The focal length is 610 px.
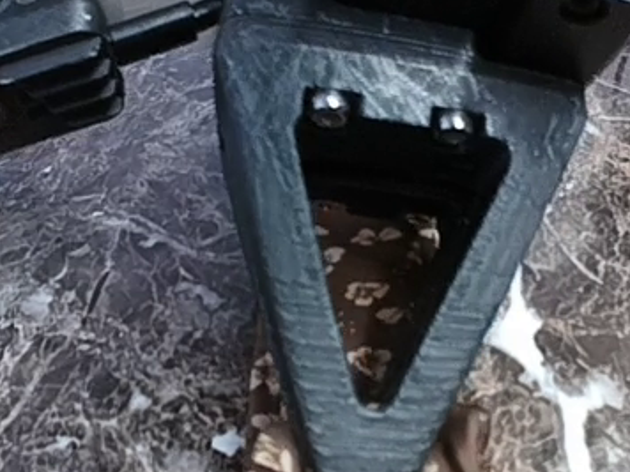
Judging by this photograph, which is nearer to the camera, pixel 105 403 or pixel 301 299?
pixel 301 299

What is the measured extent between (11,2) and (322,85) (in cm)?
6.4

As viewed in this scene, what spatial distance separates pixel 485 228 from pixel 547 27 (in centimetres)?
3.5

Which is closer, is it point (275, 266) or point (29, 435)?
point (275, 266)

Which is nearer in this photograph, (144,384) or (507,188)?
(507,188)

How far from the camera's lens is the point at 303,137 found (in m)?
0.10

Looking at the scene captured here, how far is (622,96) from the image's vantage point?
9.95 inches

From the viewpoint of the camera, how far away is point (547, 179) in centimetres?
9.8

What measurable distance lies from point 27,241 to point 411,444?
15.0 centimetres

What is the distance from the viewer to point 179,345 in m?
0.15

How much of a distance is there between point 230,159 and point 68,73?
0.04 meters

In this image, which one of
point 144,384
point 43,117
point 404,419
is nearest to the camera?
point 404,419

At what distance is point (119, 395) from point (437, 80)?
0.331 ft

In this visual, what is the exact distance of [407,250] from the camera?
4.96 inches

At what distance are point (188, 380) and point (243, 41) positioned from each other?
82mm

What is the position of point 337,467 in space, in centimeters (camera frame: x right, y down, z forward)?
(0.3, 3.6, 8.9)

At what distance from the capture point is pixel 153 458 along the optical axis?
12.4 centimetres

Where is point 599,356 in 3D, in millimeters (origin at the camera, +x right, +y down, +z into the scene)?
(71, 30, 139)

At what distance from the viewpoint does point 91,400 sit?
0.446ft

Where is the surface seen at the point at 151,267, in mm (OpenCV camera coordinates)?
(-48, 9, 173)

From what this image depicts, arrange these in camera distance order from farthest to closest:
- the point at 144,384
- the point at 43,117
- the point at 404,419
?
the point at 144,384 → the point at 43,117 → the point at 404,419

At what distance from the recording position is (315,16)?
0.322 ft

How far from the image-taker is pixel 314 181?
0.383 feet
